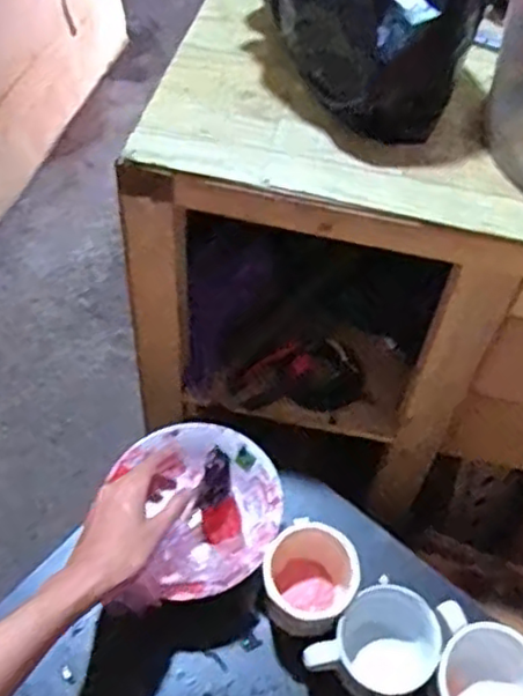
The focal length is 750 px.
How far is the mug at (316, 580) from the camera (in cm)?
62.4
